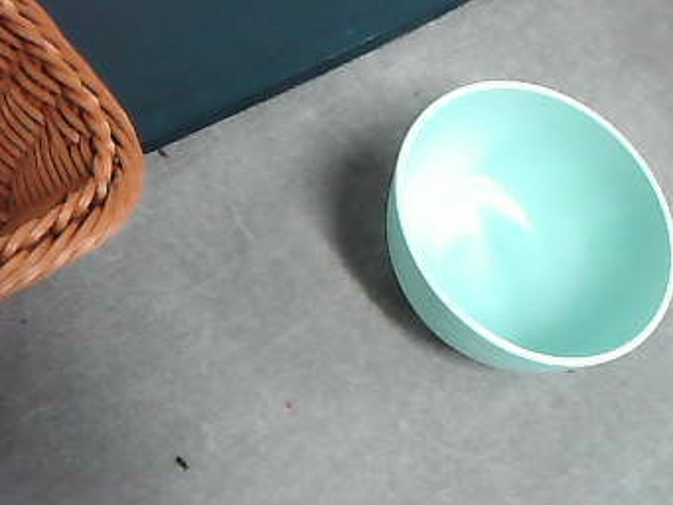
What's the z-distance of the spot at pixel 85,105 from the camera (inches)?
11.4 inches from the camera.

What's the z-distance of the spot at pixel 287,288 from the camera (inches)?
13.9 inches from the camera.

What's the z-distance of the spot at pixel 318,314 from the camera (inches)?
13.9 inches from the camera.

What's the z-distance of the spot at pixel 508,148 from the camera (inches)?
15.2 inches from the camera.

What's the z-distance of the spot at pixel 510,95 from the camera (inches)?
14.3 inches from the camera.

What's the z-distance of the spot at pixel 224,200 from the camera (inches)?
14.3 inches from the camera.

